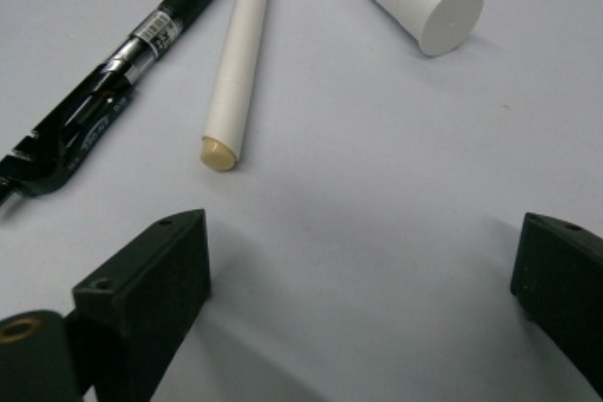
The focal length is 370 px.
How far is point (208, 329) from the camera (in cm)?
9.5
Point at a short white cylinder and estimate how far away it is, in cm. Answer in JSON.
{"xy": [439, 20], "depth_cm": 12.9}
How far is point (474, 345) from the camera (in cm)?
9.3
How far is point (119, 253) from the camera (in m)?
0.065
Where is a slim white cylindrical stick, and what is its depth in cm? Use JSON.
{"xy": [226, 116], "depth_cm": 11.4}
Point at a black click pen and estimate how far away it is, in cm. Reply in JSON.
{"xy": [32, 171], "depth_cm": 10.8}
